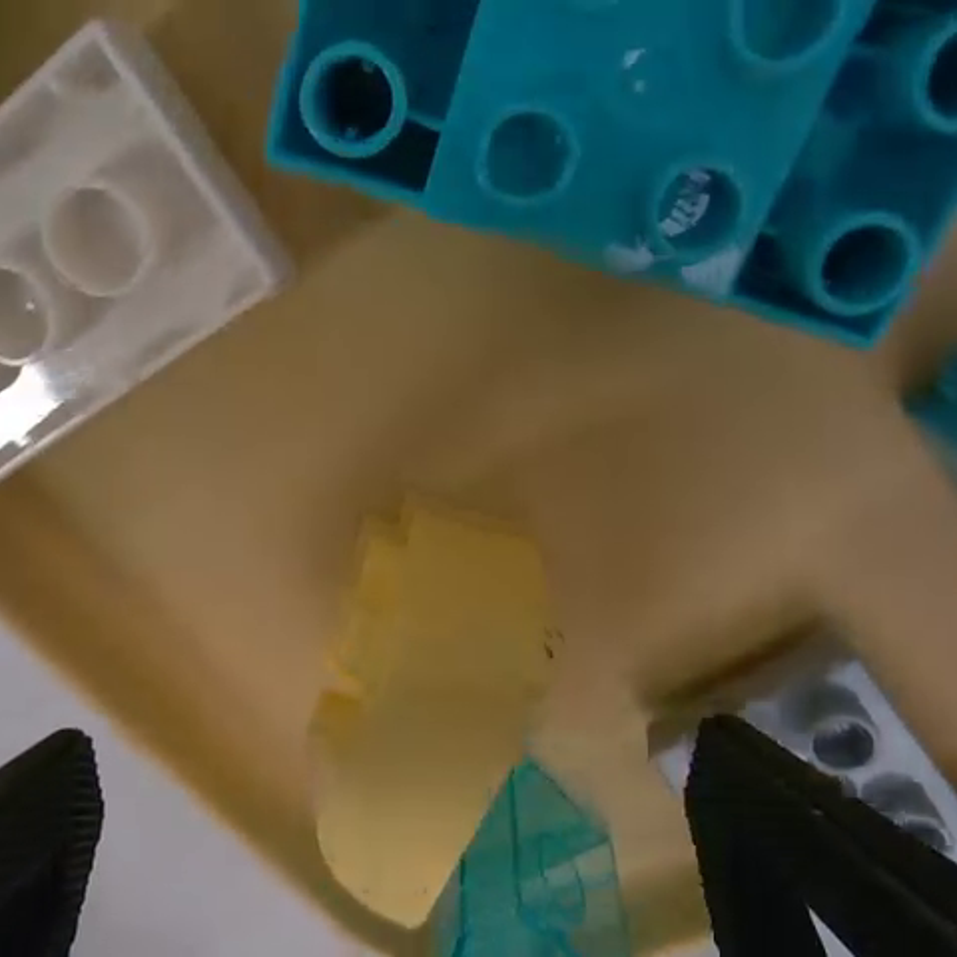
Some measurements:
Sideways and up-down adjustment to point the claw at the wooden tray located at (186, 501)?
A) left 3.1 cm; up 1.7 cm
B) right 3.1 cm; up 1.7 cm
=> A
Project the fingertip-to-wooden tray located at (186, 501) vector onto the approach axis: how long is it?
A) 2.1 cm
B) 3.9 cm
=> B
